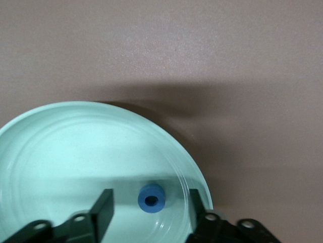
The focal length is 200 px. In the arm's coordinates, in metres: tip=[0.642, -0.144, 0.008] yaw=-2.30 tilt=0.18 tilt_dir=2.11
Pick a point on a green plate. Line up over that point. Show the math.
Green plate: pixel (75, 151)
Going straight down, the gripper lands at: (151, 195)
Gap right in the picture ≈ -0.065 m
Gap up in the picture ≈ 0.038 m
Picture right, in the arm's axes = (cos(yaw), sin(yaw)) = (cos(-2.30), sin(-2.30)) = (-0.666, -0.746)
Picture up, in the arm's axes = (-sin(yaw), cos(yaw)) = (0.746, -0.666)
Move = gap right × picture right + gap up × picture up = -0.065 × (-0.666, -0.746) + 0.038 × (0.746, -0.666) = (0.072, 0.023) m
New position = tip + move = (0.642, -0.144) + (0.072, 0.023) = (0.714, -0.121) m
Length of the move = √(0.072² + 0.023²) = 0.076 m
Lined up before the move (within 0.02 m)? 0.076 ≥ 0.02, so no
